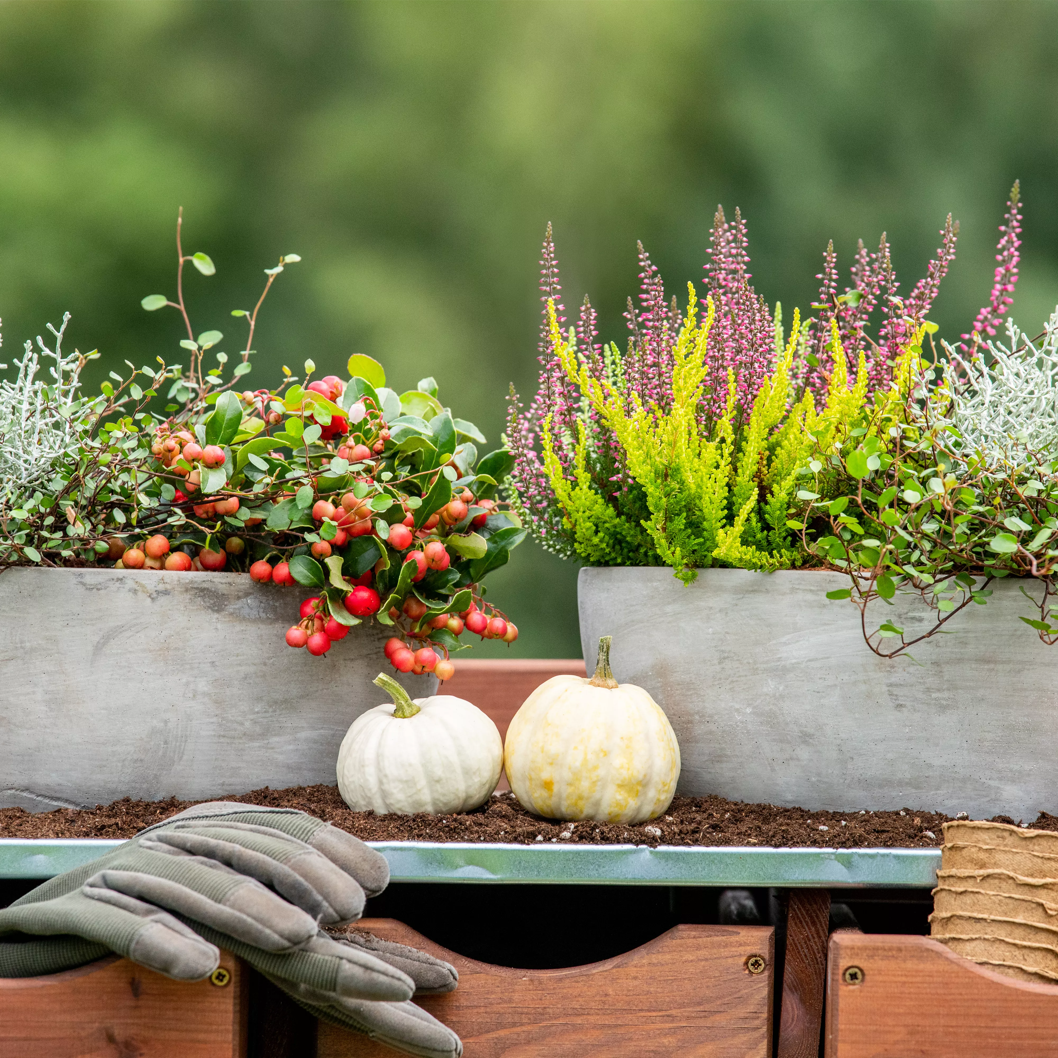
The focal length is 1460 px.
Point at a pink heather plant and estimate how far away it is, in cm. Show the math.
Position in the image: (726, 362)
Endpoints: (514, 451), (1018, 227)
Span in pixels = sqrt((1018 - 514)^2 + (451 - 227)^2) = 552 px
True span: about 31.3 cm
Distance = focal length * true span / span in pixels = 1460 * 31.3 / 552 = 82.8 cm
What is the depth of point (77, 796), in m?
0.763
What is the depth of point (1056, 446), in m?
0.731
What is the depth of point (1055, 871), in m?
0.664
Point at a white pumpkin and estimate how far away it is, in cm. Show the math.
Position in the image: (593, 750)
Endpoints: (508, 731), (677, 769)
Span in pixels = sqrt((677 - 508)^2 + (769 - 731)^2) = 173 px
True span: about 8.7 cm
Distance = focal length * true span / span in pixels = 1460 * 8.7 / 173 = 73.4 cm
